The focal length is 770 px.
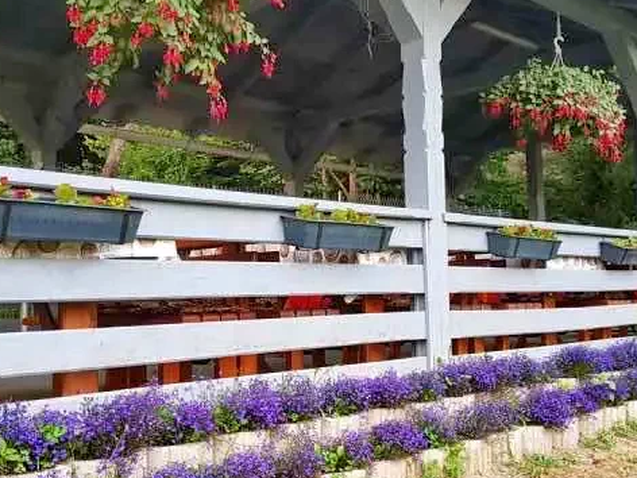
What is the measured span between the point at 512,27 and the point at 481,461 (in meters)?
4.10

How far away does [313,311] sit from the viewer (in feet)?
11.9

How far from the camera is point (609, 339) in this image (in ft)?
17.1

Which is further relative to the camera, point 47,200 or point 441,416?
point 441,416

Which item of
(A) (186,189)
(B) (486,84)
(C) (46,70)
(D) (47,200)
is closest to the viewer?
(D) (47,200)

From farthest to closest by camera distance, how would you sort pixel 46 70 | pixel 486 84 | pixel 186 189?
pixel 486 84 → pixel 46 70 → pixel 186 189

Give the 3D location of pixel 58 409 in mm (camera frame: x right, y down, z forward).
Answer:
(-876, 577, 2559)

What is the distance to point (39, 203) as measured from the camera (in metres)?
2.40

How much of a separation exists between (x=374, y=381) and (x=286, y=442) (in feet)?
2.06

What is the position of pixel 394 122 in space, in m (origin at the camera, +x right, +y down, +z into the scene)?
(0.89, -1.36, 9.06)

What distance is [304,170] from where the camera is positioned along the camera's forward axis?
8337mm

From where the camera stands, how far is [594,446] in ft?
13.3

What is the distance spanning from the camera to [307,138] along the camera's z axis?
8295 millimetres

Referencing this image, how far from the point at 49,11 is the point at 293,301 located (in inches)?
124

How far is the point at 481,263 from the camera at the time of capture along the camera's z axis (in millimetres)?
4982

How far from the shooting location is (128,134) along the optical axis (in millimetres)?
8259

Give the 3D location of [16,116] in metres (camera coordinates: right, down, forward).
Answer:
(-2.46, -0.99, 6.34)

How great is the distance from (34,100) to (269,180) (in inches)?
315

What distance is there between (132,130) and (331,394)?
20.6 ft

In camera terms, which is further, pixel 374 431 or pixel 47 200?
pixel 374 431

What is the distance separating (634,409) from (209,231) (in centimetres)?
293

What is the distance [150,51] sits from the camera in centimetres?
607
